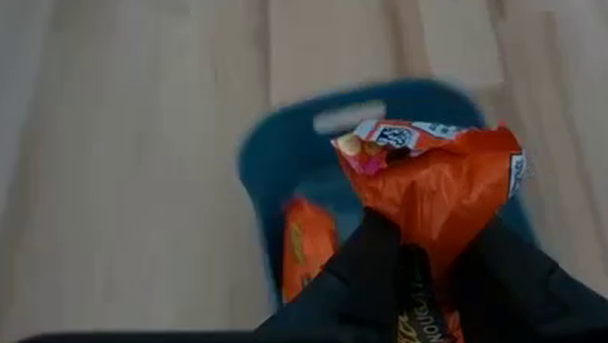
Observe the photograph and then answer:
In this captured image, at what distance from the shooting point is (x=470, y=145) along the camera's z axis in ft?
0.307

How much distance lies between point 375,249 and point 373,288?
0.51 inches

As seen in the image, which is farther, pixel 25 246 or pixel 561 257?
pixel 25 246

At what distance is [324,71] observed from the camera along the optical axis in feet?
0.946

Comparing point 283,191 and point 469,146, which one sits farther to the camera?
point 283,191

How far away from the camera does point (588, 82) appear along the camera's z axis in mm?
264

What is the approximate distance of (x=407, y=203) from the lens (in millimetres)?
92

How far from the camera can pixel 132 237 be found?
0.262 meters

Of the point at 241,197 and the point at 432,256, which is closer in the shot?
the point at 432,256

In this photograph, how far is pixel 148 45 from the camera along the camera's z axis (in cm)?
31.1

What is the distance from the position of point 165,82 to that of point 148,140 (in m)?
0.038

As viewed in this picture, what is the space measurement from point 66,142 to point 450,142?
0.250 m

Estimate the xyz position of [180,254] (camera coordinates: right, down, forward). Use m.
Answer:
(-0.059, 0.040, 0.256)

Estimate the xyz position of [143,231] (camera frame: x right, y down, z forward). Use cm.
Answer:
(-7.9, 2.9, 26.3)

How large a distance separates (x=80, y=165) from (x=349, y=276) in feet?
0.803

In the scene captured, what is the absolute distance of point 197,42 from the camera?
308 mm

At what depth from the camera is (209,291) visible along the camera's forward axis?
246 mm

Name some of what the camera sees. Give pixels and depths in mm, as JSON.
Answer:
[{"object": "dark blue bin", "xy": [333, 120], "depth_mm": 229}, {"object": "orange candy packet", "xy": [438, 182], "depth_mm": 89}]
